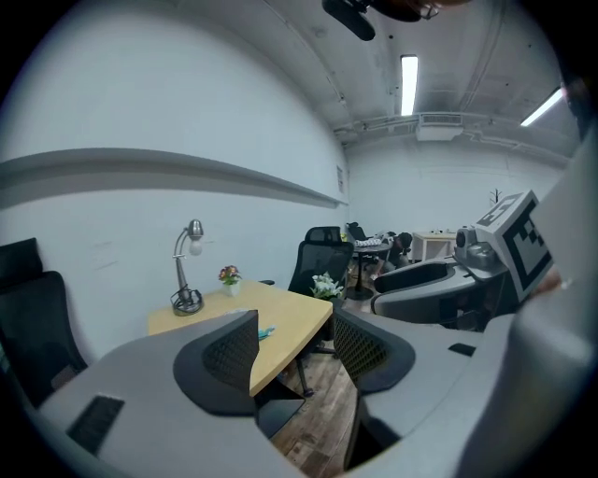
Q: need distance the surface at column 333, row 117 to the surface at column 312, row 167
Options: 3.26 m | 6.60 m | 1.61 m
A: 1.61 m
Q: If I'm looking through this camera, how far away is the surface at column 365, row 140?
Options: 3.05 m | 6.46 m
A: 3.05 m
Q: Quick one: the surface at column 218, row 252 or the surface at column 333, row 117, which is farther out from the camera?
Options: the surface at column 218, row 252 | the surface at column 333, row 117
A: the surface at column 333, row 117
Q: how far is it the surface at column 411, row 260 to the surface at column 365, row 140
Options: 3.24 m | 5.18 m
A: 3.24 m
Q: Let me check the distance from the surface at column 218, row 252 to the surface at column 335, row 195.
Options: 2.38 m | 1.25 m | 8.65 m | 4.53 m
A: 2.38 m
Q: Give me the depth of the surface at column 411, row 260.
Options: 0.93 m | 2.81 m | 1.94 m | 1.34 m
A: 2.81 m
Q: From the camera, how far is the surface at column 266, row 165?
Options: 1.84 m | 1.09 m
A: 1.09 m
